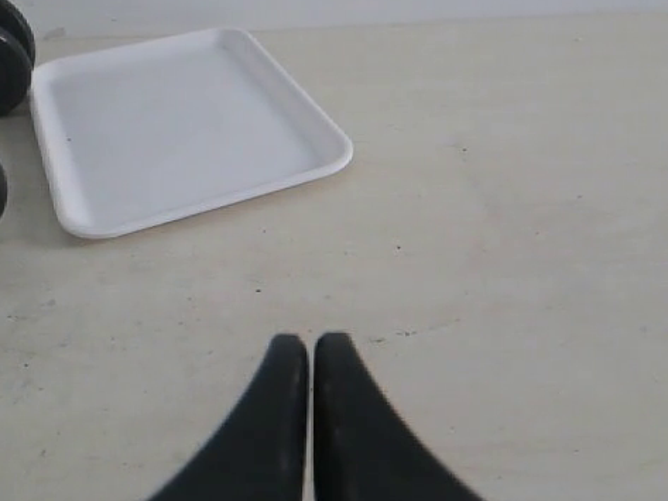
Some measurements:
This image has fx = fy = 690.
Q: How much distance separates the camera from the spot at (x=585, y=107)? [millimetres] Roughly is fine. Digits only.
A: 526
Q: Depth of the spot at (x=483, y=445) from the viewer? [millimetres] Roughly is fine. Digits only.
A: 307
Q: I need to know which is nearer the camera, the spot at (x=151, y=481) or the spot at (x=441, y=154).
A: spot at (x=151, y=481)
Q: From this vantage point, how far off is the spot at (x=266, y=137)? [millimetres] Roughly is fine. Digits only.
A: 498
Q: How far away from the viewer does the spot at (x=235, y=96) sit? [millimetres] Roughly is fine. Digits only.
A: 547
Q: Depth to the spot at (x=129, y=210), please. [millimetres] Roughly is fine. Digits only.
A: 436
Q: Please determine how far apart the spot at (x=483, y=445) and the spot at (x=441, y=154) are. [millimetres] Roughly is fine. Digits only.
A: 229
